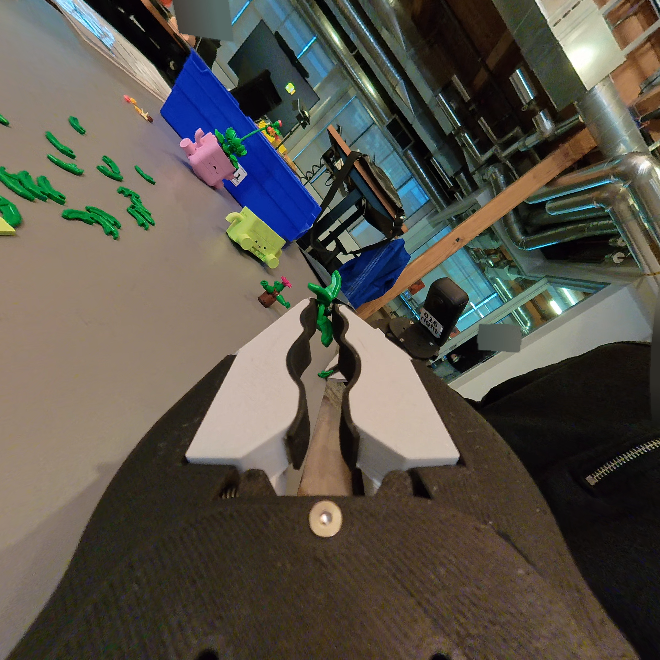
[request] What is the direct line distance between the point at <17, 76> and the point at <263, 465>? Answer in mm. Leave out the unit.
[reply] 337
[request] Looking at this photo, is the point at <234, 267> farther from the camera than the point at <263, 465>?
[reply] yes
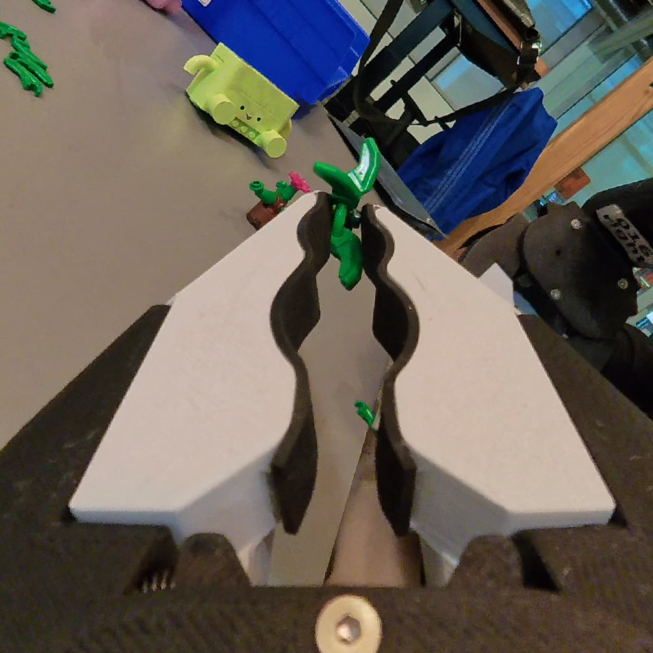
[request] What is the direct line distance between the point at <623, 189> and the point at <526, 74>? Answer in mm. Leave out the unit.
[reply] 1531
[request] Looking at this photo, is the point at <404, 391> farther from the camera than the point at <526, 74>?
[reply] no
